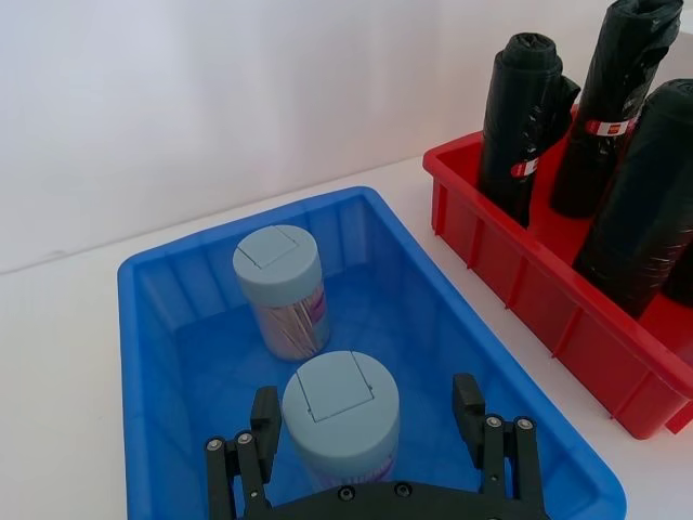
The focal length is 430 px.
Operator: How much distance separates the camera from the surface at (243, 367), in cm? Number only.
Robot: 28.4
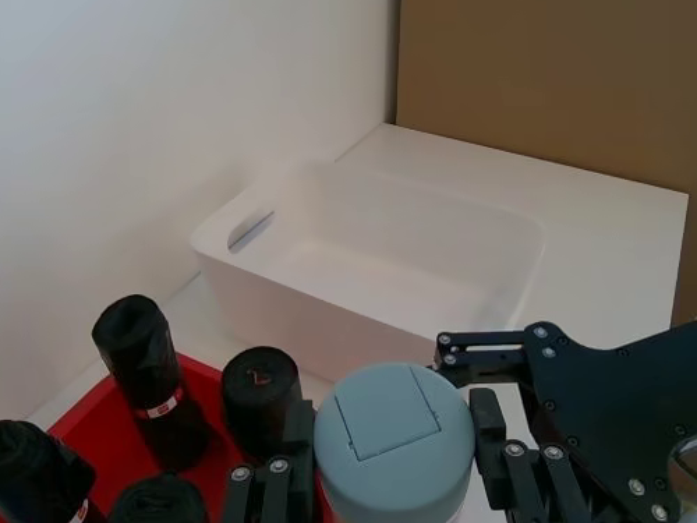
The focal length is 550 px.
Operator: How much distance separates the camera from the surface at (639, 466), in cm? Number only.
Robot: 19.4
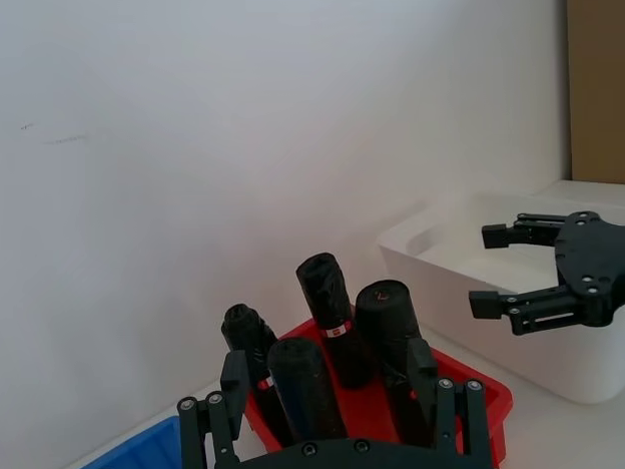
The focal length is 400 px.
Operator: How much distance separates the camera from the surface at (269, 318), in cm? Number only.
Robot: 56.7
